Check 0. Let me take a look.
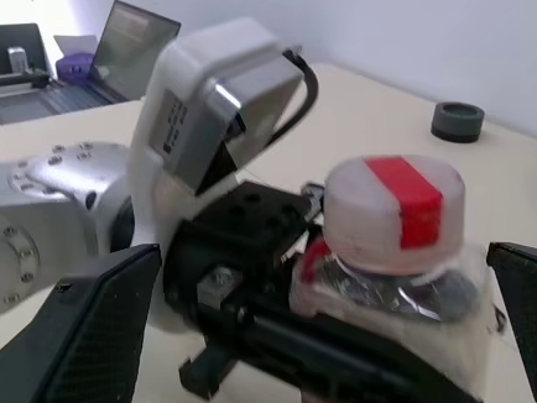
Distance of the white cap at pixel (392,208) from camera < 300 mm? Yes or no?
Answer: Yes.
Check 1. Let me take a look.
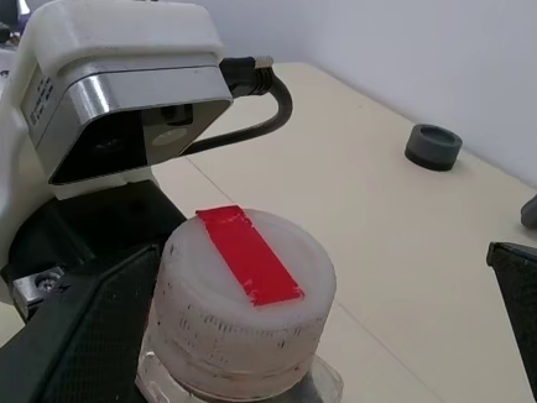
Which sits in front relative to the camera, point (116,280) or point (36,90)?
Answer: Point (116,280).
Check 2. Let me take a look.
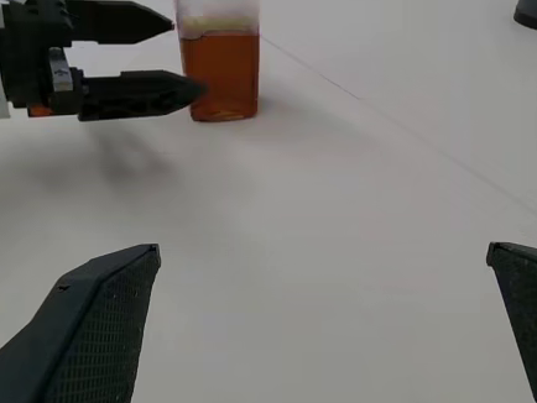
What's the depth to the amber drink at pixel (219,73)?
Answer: ~345 mm.
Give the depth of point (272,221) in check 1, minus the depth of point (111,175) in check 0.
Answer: -83 mm.
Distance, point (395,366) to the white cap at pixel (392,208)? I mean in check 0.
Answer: ~42 mm.
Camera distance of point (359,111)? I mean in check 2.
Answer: ~381 mm.
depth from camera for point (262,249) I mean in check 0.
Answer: ~155 mm.
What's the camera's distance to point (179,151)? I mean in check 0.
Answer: ~144 mm.
